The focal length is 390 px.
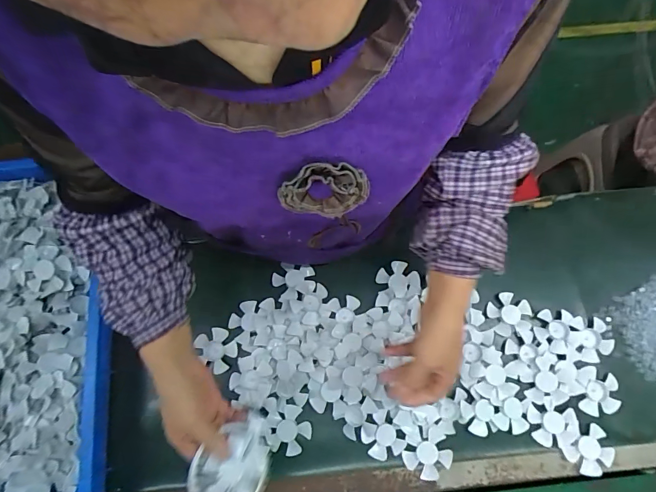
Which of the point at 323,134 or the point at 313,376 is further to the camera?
the point at 313,376

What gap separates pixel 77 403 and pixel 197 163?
488 mm

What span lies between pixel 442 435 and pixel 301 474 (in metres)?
0.227

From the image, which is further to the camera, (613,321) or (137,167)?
(613,321)

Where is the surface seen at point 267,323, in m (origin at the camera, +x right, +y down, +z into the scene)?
(-0.102, 0.132, 0.662)

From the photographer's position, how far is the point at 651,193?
735 millimetres

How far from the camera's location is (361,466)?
608 mm

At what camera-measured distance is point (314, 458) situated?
0.609m

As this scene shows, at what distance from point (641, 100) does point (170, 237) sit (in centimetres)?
187.9

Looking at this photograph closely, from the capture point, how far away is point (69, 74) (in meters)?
0.244

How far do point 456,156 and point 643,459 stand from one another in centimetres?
59.4

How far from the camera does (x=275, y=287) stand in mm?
674

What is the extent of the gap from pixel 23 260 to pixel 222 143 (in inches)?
21.50

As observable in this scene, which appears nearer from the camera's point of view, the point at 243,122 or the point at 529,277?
the point at 243,122

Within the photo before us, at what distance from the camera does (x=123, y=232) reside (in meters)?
0.435

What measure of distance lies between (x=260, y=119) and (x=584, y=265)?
2.250 ft

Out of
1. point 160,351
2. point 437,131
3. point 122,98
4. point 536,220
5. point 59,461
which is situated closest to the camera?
point 122,98

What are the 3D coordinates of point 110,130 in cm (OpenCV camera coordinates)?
(-15.3, -8.1, 27.6)

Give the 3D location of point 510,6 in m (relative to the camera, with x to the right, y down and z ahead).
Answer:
(0.099, -0.130, 0.212)

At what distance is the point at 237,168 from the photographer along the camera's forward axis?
1.037 feet

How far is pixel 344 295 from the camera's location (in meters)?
0.684

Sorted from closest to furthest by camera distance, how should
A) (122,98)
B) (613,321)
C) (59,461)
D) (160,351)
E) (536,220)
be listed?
(122,98)
(160,351)
(59,461)
(613,321)
(536,220)

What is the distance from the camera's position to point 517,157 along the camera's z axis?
410 mm
